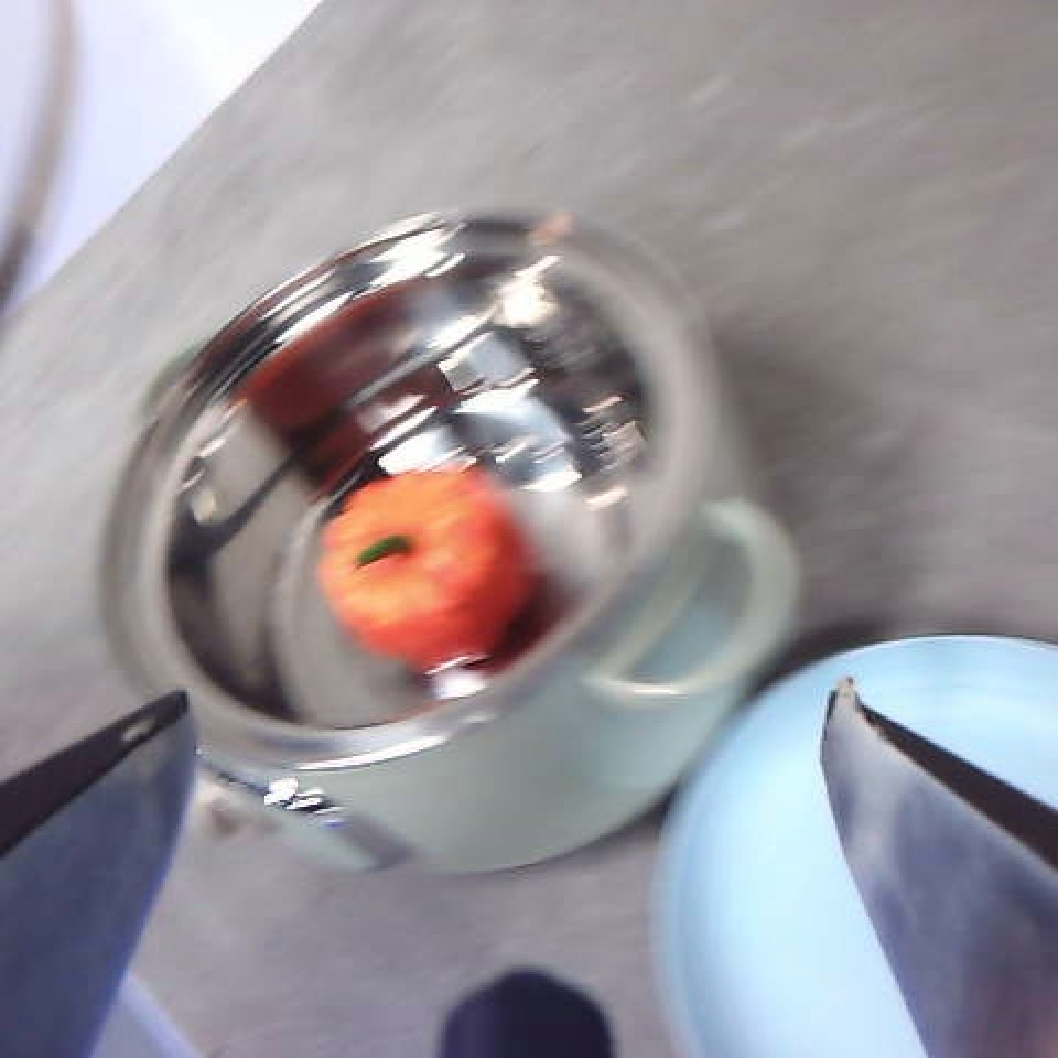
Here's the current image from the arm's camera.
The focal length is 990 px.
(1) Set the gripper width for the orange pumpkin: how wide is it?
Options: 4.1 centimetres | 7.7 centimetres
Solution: 7.7 centimetres
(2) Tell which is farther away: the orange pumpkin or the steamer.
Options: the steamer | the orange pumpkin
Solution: the orange pumpkin
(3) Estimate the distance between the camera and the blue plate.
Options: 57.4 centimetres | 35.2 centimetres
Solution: 35.2 centimetres
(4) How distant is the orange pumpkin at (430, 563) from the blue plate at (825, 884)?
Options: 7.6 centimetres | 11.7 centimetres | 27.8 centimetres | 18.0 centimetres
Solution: 18.0 centimetres
